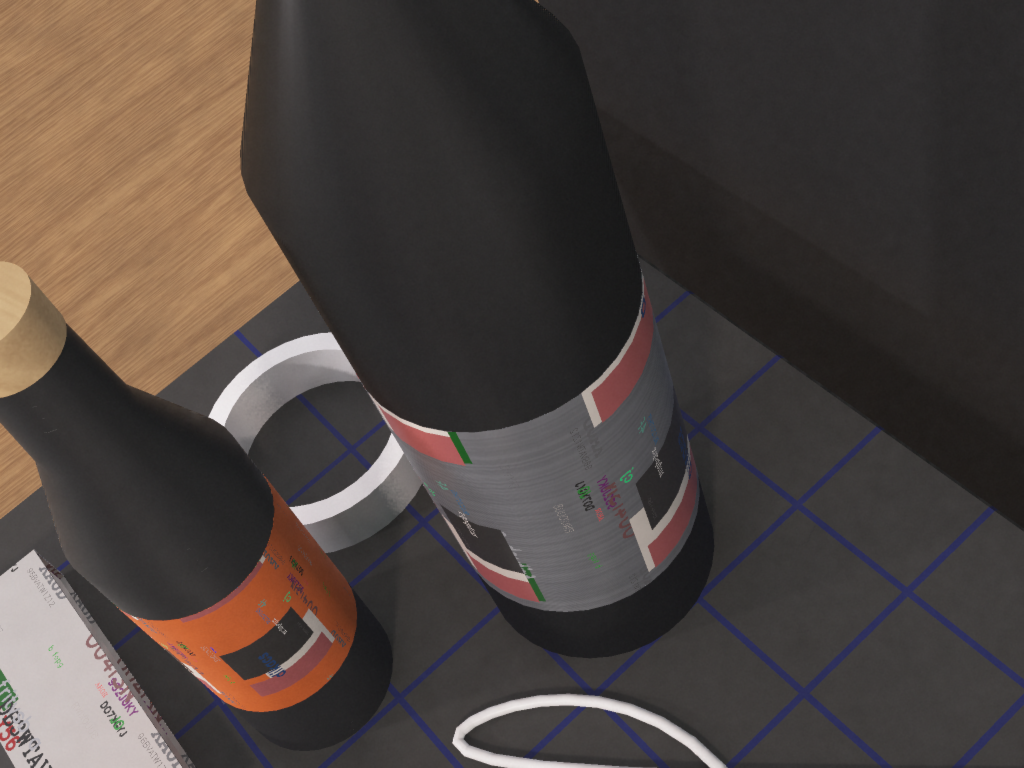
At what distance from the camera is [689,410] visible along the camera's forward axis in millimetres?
538

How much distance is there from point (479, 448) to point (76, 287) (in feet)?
4.28

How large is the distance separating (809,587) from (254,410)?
0.807 ft

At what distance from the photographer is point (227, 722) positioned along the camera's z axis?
0.51 m

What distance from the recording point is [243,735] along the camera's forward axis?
50.7 cm

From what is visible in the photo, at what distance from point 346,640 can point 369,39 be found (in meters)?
0.25

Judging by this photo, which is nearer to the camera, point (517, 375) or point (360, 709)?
point (517, 375)

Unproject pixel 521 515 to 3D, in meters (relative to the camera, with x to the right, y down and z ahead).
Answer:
(0.003, 0.039, 0.403)

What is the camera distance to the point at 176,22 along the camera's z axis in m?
1.81

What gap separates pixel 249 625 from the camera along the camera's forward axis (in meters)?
0.42

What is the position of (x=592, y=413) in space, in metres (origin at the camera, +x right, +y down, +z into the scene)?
(0.022, 0.008, 0.374)

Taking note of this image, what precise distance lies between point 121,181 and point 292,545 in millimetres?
1330

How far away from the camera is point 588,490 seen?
0.40m

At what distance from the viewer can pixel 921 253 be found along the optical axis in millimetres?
529

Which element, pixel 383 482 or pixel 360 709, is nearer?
pixel 360 709

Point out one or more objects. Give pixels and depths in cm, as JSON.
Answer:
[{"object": "bottle", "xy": [188, 535], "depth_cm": 38.3}]

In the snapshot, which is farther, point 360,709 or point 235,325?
point 235,325

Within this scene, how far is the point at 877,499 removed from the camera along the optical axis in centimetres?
49.6
